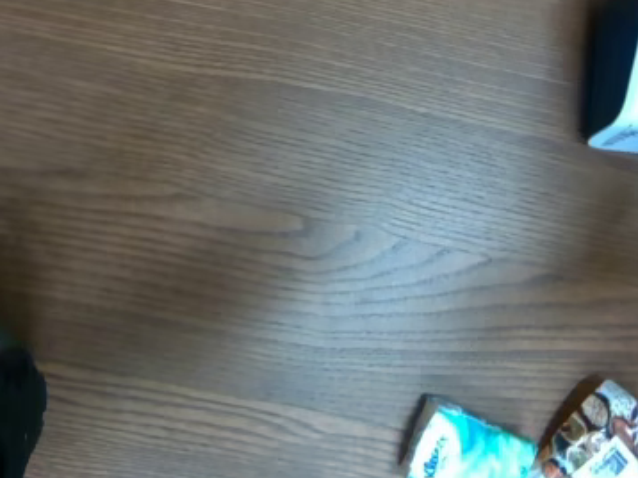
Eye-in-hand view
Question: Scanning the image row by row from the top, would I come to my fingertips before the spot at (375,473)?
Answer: Yes.

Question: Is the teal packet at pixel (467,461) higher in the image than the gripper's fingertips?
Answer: No.

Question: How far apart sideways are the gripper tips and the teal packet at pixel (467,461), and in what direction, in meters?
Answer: Estimate: 0.081 m to the right.

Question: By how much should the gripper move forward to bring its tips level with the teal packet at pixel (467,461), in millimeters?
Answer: It's 174 mm.

